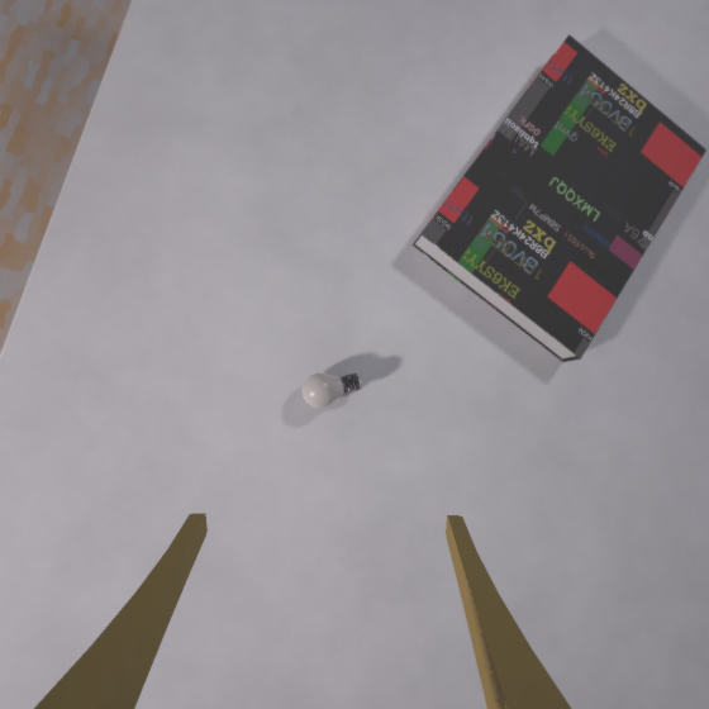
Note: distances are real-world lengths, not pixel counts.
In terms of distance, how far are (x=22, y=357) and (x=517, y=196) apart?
383 mm

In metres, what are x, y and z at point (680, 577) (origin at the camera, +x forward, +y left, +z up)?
(0.396, -0.268, -0.184)

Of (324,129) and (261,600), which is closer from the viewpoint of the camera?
(261,600)

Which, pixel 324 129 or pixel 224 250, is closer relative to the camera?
pixel 224 250

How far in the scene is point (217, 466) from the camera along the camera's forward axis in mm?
343

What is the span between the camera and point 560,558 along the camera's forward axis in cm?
38.0

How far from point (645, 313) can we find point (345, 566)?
0.33 meters

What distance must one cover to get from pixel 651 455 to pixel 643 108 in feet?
0.98

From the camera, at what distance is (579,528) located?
386 mm

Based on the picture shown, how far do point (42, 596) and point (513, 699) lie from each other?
33.0 cm

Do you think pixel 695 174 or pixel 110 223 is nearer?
pixel 110 223

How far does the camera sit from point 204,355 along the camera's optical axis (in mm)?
351

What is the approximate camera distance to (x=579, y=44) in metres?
0.41

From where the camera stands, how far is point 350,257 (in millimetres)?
380

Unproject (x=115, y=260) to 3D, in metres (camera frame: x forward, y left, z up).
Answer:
(0.348, 0.172, 0.068)

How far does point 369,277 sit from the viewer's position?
381 mm

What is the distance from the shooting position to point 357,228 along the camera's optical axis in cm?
38.4

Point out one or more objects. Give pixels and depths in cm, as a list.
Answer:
- book (562, 201): 39.3 cm
- bulb (328, 388): 34.0 cm
